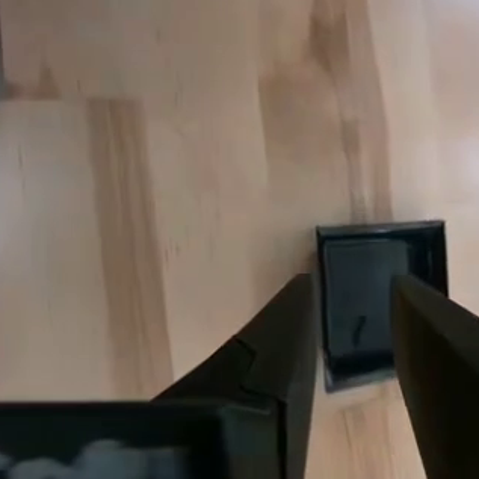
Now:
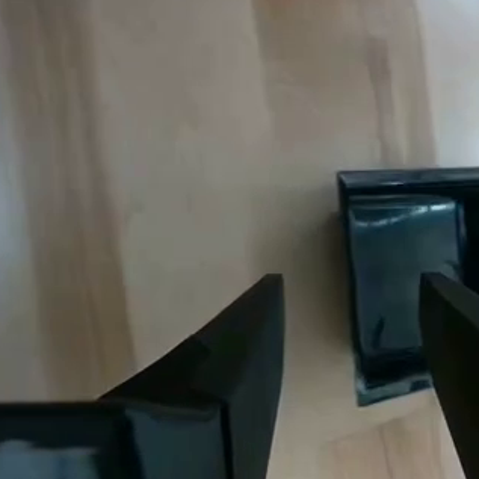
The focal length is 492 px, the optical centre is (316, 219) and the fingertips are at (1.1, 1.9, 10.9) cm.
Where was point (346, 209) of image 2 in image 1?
[322, 250]
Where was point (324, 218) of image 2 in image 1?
[306, 255]
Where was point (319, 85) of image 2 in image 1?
[306, 157]
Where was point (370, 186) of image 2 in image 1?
[340, 235]
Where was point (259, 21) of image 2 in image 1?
[263, 112]
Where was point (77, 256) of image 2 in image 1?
[133, 284]
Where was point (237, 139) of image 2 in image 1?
[245, 198]
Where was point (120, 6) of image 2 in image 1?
[165, 106]
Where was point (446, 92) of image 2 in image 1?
[402, 160]
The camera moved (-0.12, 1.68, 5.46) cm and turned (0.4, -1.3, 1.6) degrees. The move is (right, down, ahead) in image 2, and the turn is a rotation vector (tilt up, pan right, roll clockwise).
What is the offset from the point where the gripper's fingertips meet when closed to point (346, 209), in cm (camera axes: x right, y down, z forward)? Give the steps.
Same point in image 1: (322, 250)
Lens distortion: small
With the camera's turn undone = (322, 250) rotated by (-0.4, 1.3, -1.6) degrees = (334, 253)
Disparity in y = 253 - 209 = 44 px
Pixels from centre = 253 - 219 = 34 px
Depth = (focal length × move down - pixels from centre × move ahead) / disparity = (492 × 1.68 - 34 × 5.46) / 44 = (826.56 - 185.64) / 44 = 640.92 / 44 = 14.6 cm
Right of the camera = (x - centre x) × depth / focal length = (346 - 316) × 14.6 / 492 = 0.9 cm
Down from the camera = (y - centre y) × depth / focal length = (209 - 219) × 14.6 / 492 = -0.3 cm
Offset = (right, down, depth) - fingertips = (0.9, -0.3, 14.6) - (1.1, 1.9, 10.9) = (-0.2, -2.2, 3.7) cm
Would closing now pinch that exact spot? no
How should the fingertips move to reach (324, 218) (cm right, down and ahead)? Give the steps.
Same point in image 1: (306, 255)
Lens distortion: small
With the camera's turn undone = (306, 255) rotated by (-0.4, 1.3, -1.6) degrees = (318, 259)
Disparity in y = 259 - 218 = 41 px
Pixels from centre = 259 - 219 = 40 px
Depth = (focal length × move down - pixels from centre × move ahead) / disparity = (492 × 1.68 - 40 × 5.46) / 41 = (826.56 - 218.4) / 41 = 608.16 / 41 = 14.8 cm
Right of the camera = (x - centre x) × depth / focal length = (324 - 316) × 14.8 / 492 = 0.2 cm
Down from the camera = (y - centre y) × depth / focal length = (218 - 219) × 14.8 / 492 = 0.0 cm
Offset = (right, down, depth) - fingertips = (0.2, 0.0, 14.8) - (1.1, 1.9, 10.9) = (-0.9, -1.9, 3.9) cm
Would closing now pinch that exact spot? no
